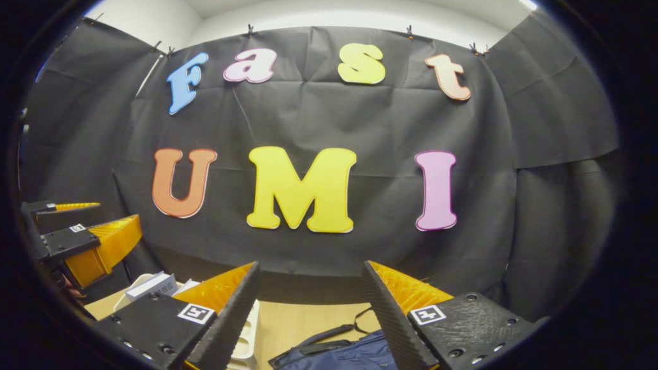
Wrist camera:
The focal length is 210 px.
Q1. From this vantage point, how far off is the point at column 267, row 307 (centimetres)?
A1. 62.7

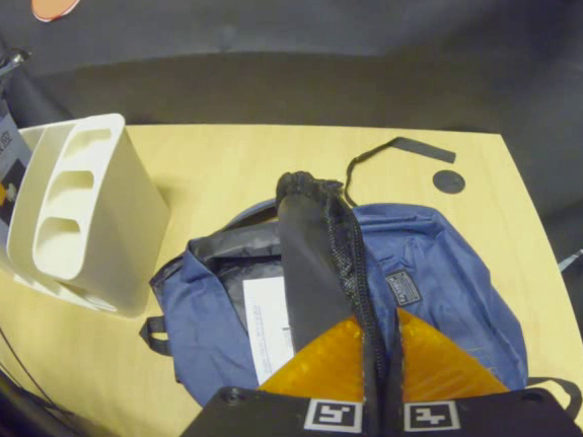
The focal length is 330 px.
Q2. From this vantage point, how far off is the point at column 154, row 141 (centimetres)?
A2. 67.6

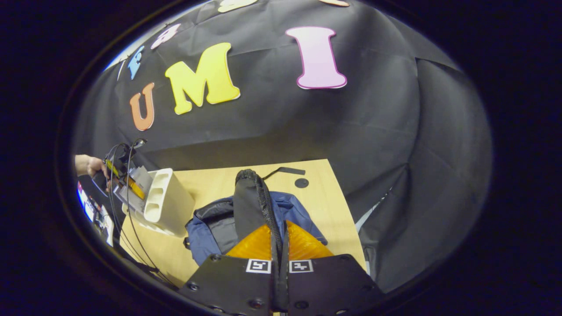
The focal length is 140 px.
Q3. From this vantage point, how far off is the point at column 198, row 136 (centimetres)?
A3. 57.1

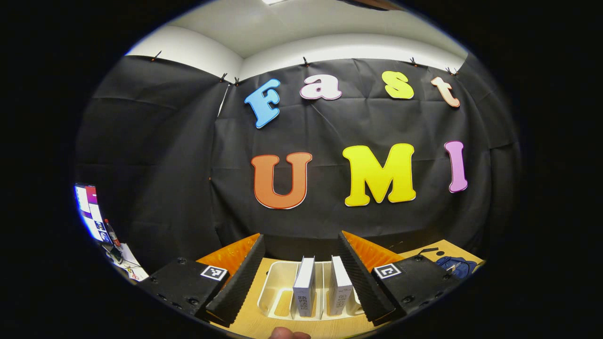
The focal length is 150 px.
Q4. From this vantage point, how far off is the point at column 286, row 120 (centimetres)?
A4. 69.3

